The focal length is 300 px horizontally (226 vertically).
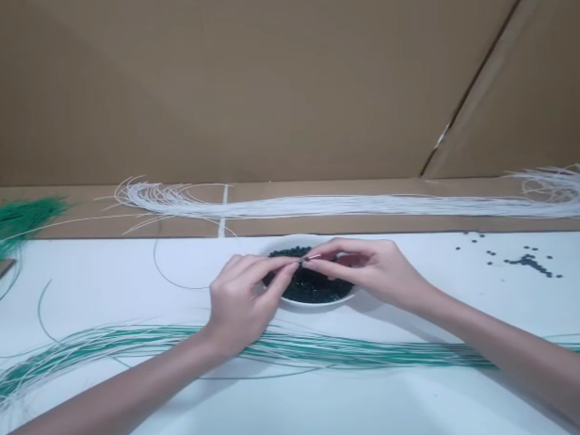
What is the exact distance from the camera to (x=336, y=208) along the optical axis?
0.471 metres

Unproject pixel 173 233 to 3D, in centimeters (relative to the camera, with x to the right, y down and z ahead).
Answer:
(-16.7, 3.0, 40.8)

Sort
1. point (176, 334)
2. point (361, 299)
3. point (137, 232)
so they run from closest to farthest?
point (176, 334), point (361, 299), point (137, 232)

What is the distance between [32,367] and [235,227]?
0.294 metres

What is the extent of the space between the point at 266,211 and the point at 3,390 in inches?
14.88

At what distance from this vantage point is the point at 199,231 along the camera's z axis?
0.417 metres

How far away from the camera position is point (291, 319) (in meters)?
0.311

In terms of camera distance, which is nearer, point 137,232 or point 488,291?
point 488,291

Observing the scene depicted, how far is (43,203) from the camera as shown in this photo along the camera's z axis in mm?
436

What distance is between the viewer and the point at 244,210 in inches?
17.85

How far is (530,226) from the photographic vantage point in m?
0.470

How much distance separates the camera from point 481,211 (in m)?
0.488

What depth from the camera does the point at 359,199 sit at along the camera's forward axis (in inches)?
19.18

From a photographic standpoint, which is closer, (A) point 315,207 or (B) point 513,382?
(B) point 513,382

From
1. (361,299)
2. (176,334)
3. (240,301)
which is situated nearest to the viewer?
(240,301)

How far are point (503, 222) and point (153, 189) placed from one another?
54.0cm

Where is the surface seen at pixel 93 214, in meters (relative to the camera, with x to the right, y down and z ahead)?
(-0.306, -0.006, 0.422)

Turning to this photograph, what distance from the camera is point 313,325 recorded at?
1.007ft

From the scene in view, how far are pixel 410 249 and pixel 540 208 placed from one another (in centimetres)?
23.2

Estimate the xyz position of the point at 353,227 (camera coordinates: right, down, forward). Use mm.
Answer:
(89, 20, 451)

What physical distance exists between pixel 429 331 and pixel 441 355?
0.032 metres

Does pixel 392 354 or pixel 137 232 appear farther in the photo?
pixel 137 232

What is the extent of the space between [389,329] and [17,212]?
1.808ft
